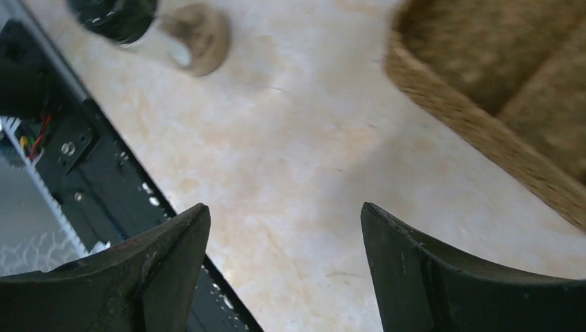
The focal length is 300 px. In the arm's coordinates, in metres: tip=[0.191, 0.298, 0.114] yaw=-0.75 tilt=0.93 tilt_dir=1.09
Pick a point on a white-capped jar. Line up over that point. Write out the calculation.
White-capped jar: at (173, 31)
Going straight down, the gripper lands at: (328, 194)
Offset right in the picture ≈ -0.110 m
Offset up in the picture ≈ 0.126 m
Picture right, in the arm's axes = (cos(yaw), sin(yaw)) = (cos(-0.75), sin(-0.75)) = (0.732, -0.682)
Picture up, in the arm's axes = (-sin(yaw), cos(yaw)) = (0.682, 0.732)
Move = offset right × picture right + offset up × picture up = -0.110 × (0.732, -0.682) + 0.126 × (0.682, 0.732) = (0.005, 0.167) m
New position = tip + move = (0.191, 0.298) + (0.005, 0.167) = (0.196, 0.465) m
Length of the move = √(0.005² + 0.167²) = 0.167 m
Lined up before the move (within 0.02 m)? 0.167 ≥ 0.02, so no
